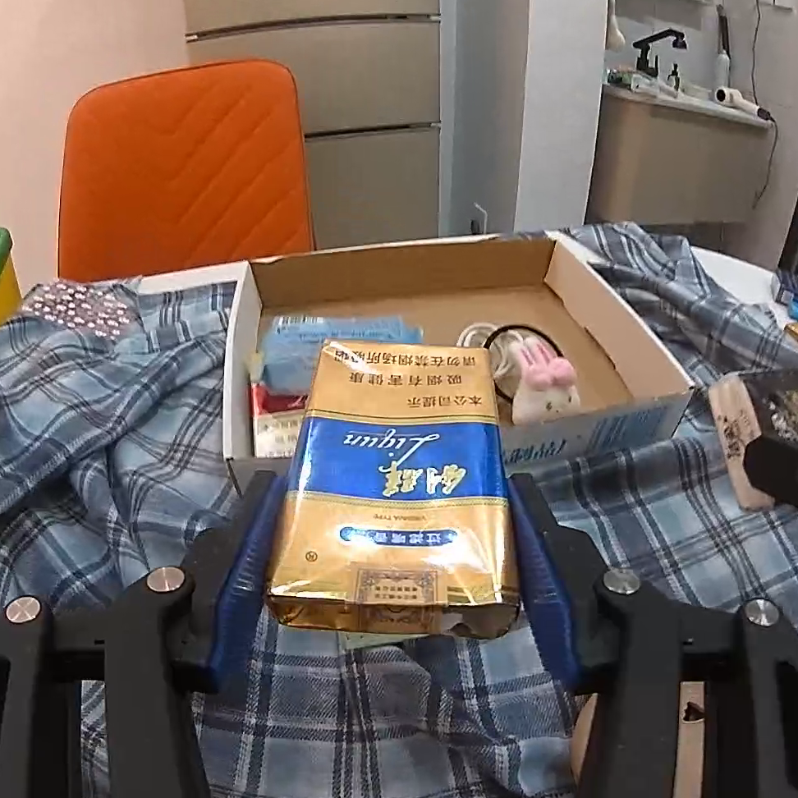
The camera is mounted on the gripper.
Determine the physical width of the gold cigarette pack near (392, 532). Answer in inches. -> 2.0 inches
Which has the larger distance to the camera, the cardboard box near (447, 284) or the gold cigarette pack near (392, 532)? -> the cardboard box
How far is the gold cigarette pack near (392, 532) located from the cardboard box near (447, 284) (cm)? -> 29.0 centimetres
